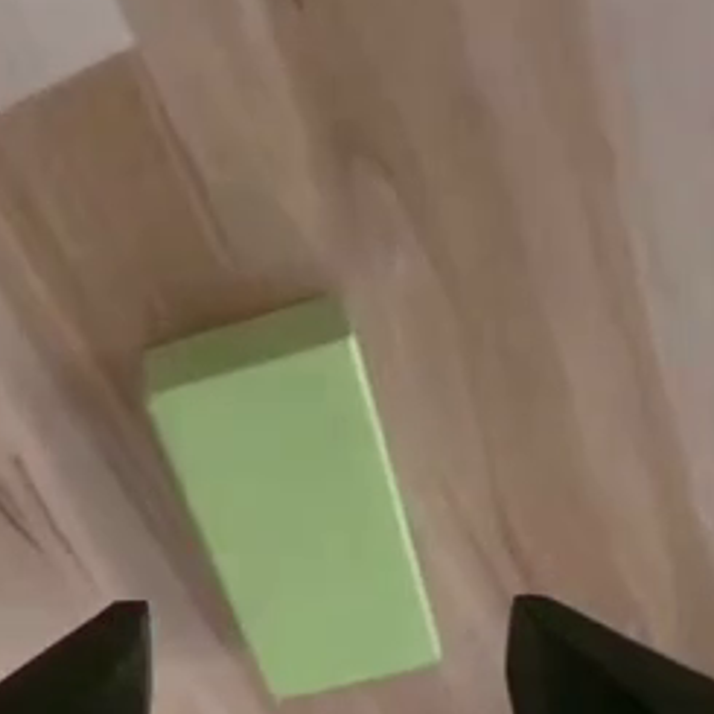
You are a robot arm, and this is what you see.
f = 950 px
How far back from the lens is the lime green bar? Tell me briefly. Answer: About 13cm.
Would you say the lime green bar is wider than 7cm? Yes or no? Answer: No.
